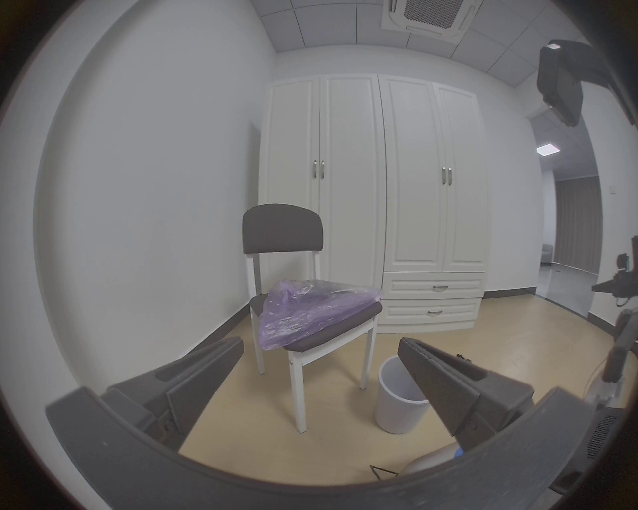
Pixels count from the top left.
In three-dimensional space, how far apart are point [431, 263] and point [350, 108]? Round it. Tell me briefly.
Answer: Point [431, 263] and point [350, 108] are 110 centimetres apart.
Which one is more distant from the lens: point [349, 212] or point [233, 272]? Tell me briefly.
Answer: Between point [349, 212] and point [233, 272], the more distant from the lens is point [233, 272].
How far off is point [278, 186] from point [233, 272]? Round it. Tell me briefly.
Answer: The distance from point [233, 272] to point [278, 186] is 67 centimetres.
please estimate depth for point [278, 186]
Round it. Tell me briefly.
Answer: Along the camera's viewing axis, point [278, 186] is 101 centimetres out.
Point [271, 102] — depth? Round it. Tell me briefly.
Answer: The distance from the camera to point [271, 102] is 92 centimetres.
